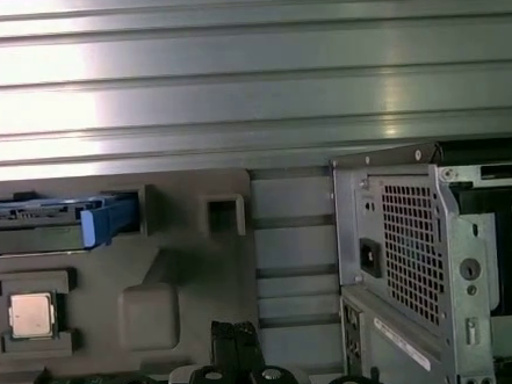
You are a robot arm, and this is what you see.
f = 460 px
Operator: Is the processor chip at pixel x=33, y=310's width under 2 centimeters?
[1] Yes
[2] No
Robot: 2
